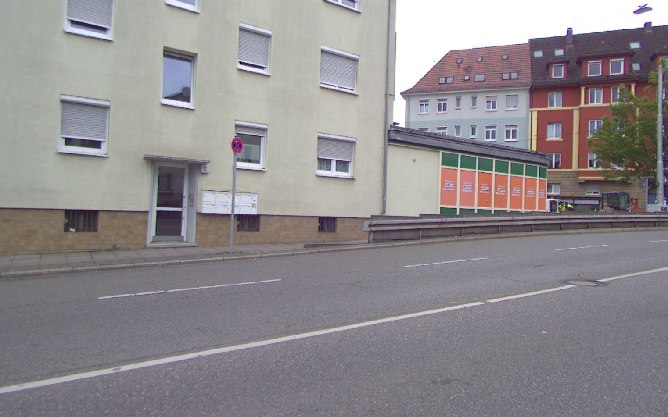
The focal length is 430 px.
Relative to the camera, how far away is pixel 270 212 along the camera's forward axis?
541 inches

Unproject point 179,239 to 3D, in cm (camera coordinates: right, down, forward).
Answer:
(-448, 86, 1246)

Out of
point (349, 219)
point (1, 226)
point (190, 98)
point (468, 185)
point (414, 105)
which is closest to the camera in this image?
point (1, 226)

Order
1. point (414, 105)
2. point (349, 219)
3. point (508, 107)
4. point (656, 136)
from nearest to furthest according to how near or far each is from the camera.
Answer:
point (349, 219), point (656, 136), point (508, 107), point (414, 105)

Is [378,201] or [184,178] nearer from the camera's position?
[184,178]

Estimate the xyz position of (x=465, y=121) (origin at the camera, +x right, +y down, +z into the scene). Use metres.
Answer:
(15.51, -9.91, 51.49)

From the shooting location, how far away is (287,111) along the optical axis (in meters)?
13.9

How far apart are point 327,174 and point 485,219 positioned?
21.3 ft

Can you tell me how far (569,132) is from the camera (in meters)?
47.9

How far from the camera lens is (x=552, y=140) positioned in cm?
4843

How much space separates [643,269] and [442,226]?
716 cm

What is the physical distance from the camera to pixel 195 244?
1197 centimetres

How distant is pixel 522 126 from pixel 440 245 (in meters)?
41.9

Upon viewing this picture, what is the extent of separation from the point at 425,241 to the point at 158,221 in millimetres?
8649

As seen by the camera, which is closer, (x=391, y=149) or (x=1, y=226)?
(x=1, y=226)

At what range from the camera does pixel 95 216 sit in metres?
10.9

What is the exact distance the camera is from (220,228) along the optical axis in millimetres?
12797

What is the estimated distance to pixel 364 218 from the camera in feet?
44.1

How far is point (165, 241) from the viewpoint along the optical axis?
11810mm

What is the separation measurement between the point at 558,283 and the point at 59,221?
11013 millimetres

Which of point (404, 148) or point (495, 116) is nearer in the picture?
point (404, 148)

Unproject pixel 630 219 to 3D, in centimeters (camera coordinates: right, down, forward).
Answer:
(1529, 56, 2287)

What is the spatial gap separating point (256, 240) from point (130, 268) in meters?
5.01
